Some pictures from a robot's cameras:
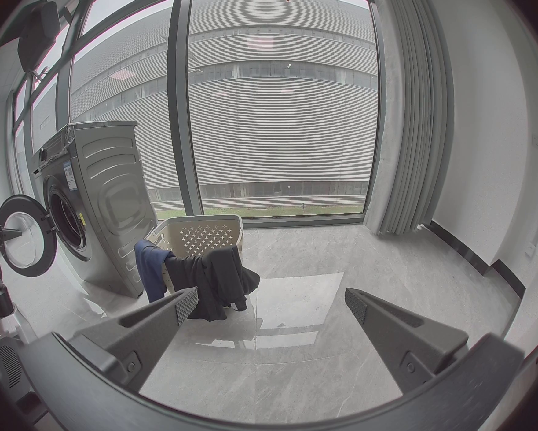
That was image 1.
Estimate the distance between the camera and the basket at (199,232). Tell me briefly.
Maybe 28.3 inches.
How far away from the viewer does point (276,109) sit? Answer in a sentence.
It's 37.3 inches away.
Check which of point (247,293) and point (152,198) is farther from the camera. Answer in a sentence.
Point (152,198) is farther.
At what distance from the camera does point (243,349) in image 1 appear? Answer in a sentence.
It's 19.1 inches away.
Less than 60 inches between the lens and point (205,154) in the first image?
yep
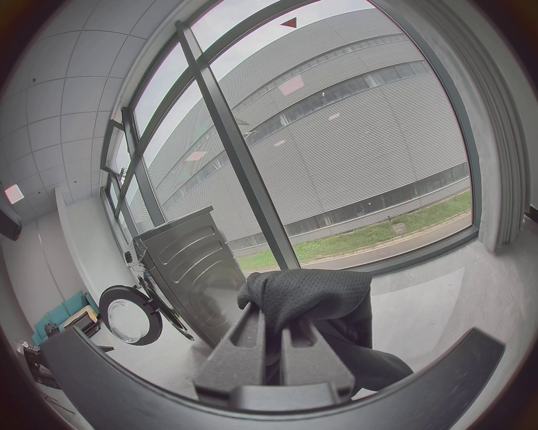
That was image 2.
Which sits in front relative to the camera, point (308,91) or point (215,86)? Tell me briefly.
Going with point (308,91).
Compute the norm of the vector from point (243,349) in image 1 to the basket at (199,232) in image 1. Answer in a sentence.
The distance is about 21.0 inches.
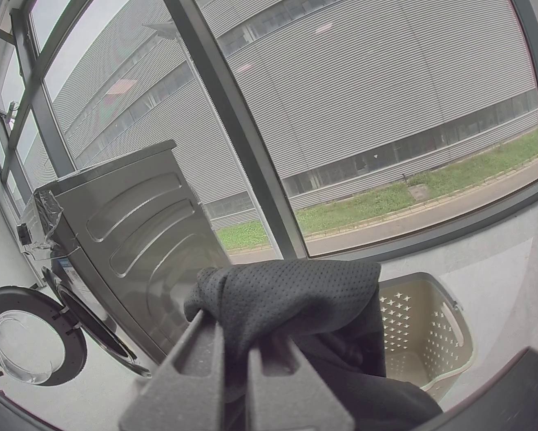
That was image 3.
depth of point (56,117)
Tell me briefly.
Close to 41.6 inches.
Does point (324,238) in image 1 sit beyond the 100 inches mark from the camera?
nope
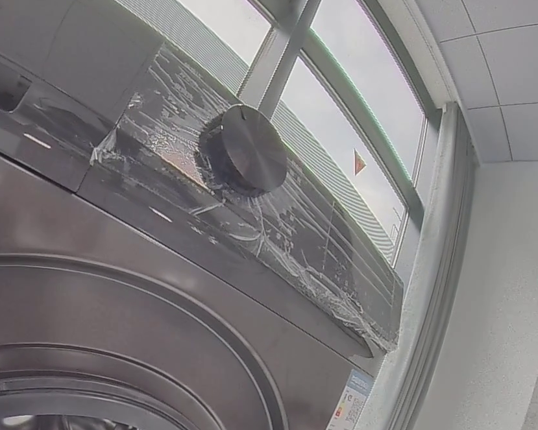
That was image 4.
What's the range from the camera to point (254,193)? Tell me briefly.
Approximately 8.9 inches.
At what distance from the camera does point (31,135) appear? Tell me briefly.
5.5 inches or so.
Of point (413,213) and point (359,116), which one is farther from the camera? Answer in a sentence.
Point (413,213), it's more distant.
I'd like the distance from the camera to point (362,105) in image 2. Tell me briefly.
About 24.3 inches.
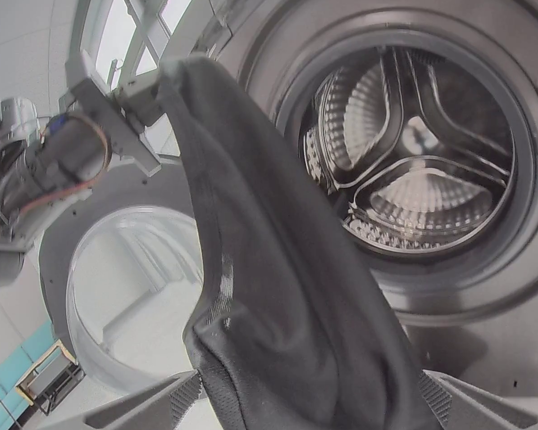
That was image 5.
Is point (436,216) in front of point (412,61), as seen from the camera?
nope
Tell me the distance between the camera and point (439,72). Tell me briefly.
13.8 inches, roughly.
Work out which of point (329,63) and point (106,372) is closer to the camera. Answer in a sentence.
It looks like point (329,63) is nearer.
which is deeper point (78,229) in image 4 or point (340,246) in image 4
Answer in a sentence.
My answer is point (340,246) in image 4.
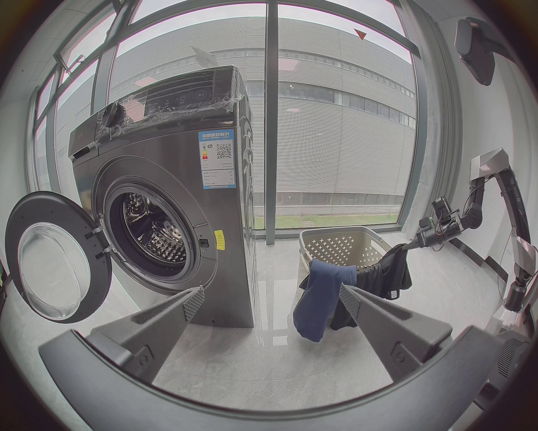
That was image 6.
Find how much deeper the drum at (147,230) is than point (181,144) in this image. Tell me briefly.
13.0 inches behind.
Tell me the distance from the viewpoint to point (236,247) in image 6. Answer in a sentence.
Point (236,247) in image 6 sits about 13.2 inches away.
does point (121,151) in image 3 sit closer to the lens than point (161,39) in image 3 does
nope
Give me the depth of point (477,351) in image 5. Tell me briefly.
Estimated at 8.9 inches.
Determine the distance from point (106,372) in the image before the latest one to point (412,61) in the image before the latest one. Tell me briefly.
Somewhere around 32.1 inches.
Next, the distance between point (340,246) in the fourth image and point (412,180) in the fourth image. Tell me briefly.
Approximately 87.0 inches.
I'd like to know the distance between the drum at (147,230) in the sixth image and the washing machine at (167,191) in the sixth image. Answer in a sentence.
That's roughly 18.4 inches.
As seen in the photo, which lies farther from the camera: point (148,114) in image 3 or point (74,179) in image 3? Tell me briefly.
Point (148,114) in image 3.
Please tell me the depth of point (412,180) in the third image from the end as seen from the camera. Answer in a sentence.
I'd say 91.0 inches.
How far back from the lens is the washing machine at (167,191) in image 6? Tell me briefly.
Maybe 11.0 inches.
